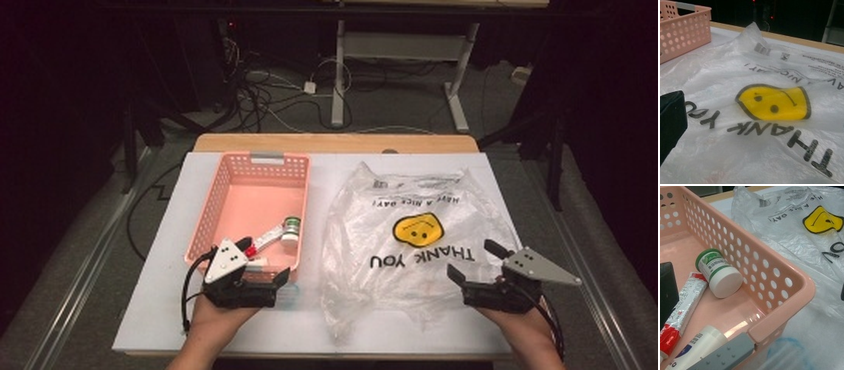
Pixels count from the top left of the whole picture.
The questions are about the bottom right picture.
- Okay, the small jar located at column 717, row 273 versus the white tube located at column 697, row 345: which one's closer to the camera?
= white tube
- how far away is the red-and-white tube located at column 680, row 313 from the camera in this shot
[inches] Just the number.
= 7.0
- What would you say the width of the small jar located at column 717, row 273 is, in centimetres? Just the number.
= 3.3
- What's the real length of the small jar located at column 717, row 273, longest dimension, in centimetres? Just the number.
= 6.5
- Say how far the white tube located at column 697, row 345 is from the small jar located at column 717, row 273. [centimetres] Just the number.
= 7.9
